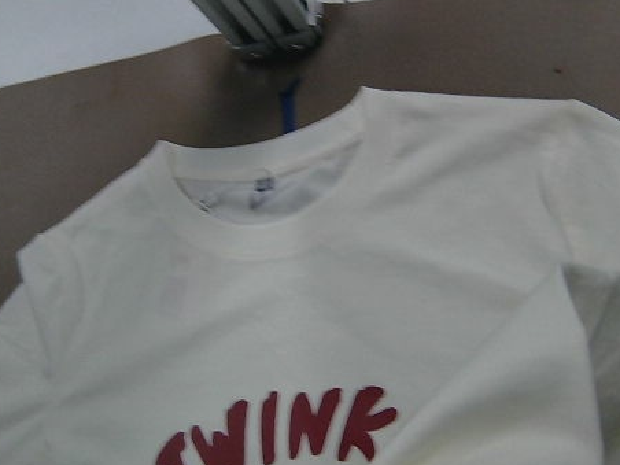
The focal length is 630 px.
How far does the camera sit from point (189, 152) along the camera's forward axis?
470 millimetres

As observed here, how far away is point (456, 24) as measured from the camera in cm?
42.3

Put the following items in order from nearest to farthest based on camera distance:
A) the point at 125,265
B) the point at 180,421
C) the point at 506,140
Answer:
the point at 506,140
the point at 180,421
the point at 125,265

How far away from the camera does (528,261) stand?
378 mm

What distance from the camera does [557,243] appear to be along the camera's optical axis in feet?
1.23

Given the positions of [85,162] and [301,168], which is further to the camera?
[85,162]

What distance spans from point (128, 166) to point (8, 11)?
374mm

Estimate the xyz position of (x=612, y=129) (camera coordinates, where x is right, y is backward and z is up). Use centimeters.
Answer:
(17.8, -37.8, 6.1)

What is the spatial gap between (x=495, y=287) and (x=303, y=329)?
0.12 m

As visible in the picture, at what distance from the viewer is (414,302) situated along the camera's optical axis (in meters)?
0.39

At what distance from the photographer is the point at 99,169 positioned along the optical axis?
495mm

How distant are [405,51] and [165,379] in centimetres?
27.9

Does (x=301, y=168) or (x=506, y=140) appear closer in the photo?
(x=506, y=140)

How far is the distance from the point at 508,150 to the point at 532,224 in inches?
1.92

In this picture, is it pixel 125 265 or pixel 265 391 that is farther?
pixel 125 265

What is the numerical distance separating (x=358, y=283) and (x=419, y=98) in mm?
129

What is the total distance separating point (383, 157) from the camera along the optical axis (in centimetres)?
42.1

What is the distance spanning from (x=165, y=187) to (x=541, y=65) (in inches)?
10.72

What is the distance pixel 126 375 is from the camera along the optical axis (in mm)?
448

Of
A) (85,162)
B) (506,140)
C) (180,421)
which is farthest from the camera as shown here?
(85,162)

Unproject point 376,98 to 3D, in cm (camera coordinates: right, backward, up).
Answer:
(4.5, -43.0, 9.1)

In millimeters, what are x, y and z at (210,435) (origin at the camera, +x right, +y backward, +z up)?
(-65, -418, -133)

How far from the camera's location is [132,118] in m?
0.49
